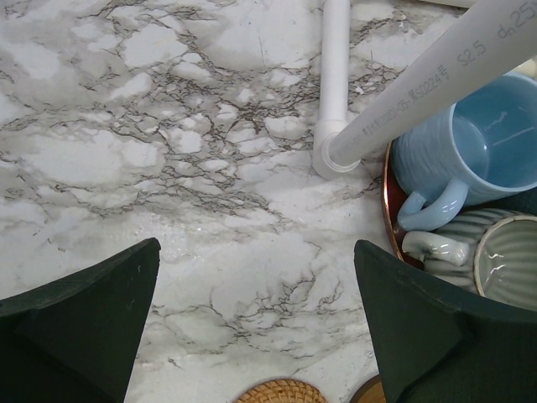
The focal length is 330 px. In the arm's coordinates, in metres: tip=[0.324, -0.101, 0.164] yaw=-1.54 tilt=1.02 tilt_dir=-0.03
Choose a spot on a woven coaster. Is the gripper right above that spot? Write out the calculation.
Woven coaster: pixel (280, 390)
Going straight down, the gripper lands at: (246, 250)
Gap right in the picture: about 0.030 m
Gap up in the picture: about -0.121 m
Picture right, in the arm's axes = (cos(yaw), sin(yaw)) = (cos(-1.54), sin(-1.54)) = (0.031, -1.000)
Picture up, in the arm's axes = (-sin(yaw), cos(yaw)) = (1.000, 0.031)
Move = gap right * picture right + gap up * picture up = 0.030 * (0.031, -1.000) + (-0.121) * (1.000, 0.031) = (-0.120, -0.034) m
New position = tip + move = (0.324, -0.101) + (-0.120, -0.034) = (0.204, -0.135) m
Distance to move = sqrt((-0.120)^2 + (-0.034)^2) = 0.125 m
Lined up (within 0.02 m)? 0.125 >= 0.02, so no
